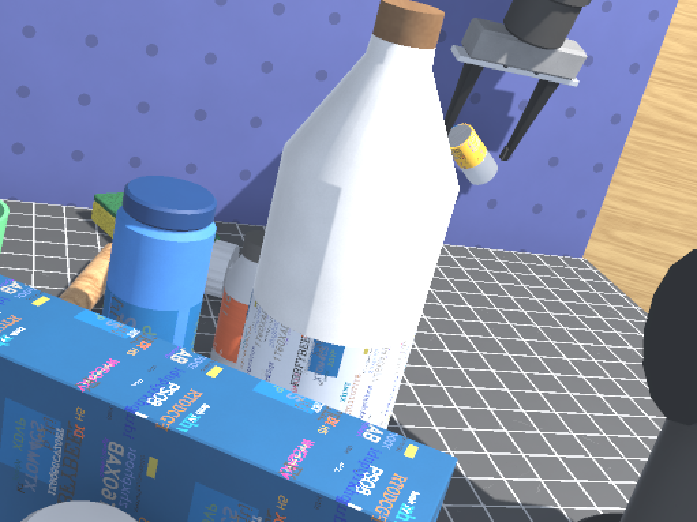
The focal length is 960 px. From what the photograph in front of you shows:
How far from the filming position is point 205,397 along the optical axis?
0.367m

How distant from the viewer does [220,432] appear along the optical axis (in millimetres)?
349

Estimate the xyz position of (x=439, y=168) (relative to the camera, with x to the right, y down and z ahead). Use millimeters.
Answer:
(42, -43, 451)

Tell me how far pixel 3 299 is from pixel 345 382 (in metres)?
0.170

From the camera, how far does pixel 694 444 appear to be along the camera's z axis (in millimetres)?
506

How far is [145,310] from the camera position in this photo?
0.622m

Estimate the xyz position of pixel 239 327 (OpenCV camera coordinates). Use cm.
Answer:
(-7.9, 4.8, 68.9)

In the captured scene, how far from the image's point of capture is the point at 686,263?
0.508 metres

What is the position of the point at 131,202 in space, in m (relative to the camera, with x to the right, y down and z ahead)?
(-0.138, -0.037, 0.604)

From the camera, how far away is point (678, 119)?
2.810 m

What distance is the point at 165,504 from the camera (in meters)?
0.356

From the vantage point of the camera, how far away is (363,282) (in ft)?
1.482

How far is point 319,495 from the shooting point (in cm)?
33.2
